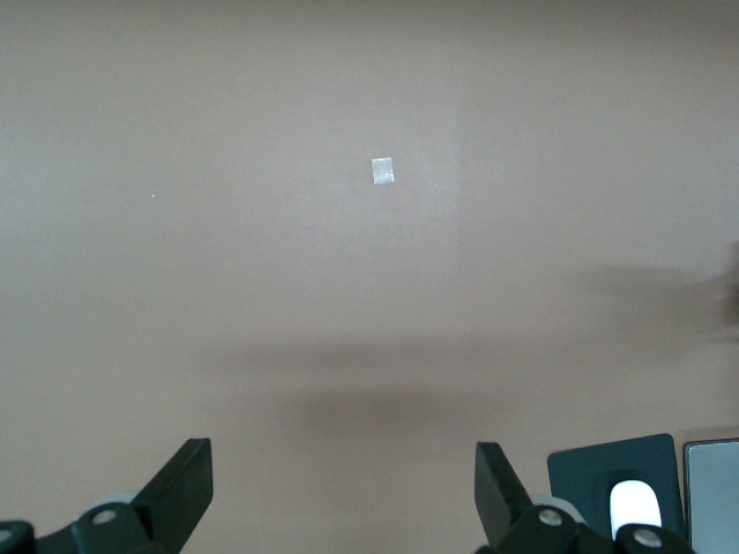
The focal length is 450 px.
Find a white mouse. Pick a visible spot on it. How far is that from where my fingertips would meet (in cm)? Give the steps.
Where the fingertips would meet: at (345, 451), depth ≈ 16.4 cm
White mouse: at (634, 508), depth ≈ 55.5 cm
Ahead = object depth - fingertip depth = 55.5 - 16.4 = 39.1 cm
Right of the fingertips ≈ 33.8 cm
Down from the fingertips ≈ 22.1 cm
Straight-line distance = √(ahead² + right² + down²) = √(39.1² + 33.8² + 22.1²) = 56.2 cm
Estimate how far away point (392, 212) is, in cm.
54.3
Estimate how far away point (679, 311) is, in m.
0.550
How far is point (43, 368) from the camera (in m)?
0.557
